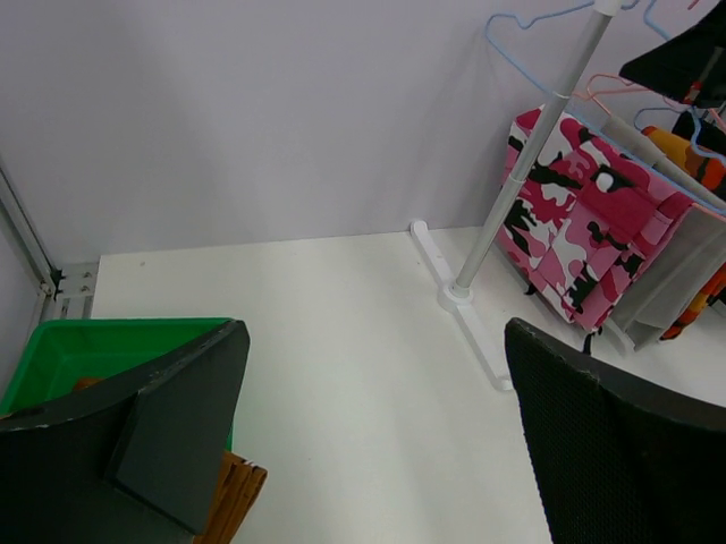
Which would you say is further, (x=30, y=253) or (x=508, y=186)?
(x=30, y=253)

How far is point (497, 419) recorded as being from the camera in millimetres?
616

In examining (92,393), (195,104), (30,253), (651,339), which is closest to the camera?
(92,393)

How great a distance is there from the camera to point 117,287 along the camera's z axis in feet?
2.219

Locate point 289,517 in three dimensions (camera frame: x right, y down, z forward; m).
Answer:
(-0.088, 0.274, 0.492)

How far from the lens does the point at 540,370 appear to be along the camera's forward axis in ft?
0.382

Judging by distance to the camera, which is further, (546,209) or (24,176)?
(546,209)

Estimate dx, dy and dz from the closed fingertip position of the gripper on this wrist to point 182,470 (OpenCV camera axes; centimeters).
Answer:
(-4.4, 2.7, -4.8)

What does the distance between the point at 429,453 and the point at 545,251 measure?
0.384 meters

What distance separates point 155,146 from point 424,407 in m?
0.519

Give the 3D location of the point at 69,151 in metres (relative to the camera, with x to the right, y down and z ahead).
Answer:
(-0.397, -0.161, 0.581)

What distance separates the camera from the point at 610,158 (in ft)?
2.006

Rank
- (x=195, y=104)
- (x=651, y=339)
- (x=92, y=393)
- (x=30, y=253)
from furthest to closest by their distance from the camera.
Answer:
(x=651, y=339) > (x=30, y=253) > (x=195, y=104) > (x=92, y=393)

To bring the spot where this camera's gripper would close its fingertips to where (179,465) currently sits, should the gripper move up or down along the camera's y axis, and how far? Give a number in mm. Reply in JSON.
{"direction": "down", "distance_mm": 25}

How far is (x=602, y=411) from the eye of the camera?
8.4 centimetres

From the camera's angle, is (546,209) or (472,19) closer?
(472,19)

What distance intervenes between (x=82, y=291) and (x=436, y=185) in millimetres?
613

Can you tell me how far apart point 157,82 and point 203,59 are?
0.216 ft

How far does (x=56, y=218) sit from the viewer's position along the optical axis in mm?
644

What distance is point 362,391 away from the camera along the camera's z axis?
0.615m

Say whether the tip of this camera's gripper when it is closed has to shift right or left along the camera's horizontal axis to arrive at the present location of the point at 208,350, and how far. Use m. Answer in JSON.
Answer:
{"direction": "left", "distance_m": 0.043}

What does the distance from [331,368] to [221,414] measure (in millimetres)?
517

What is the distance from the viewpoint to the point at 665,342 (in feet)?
2.529

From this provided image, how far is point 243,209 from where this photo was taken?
0.727 m

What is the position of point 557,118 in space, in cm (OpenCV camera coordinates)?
(22.2, -18.2, 51.7)

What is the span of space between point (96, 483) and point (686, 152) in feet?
2.743

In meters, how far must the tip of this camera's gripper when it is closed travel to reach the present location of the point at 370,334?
0.542
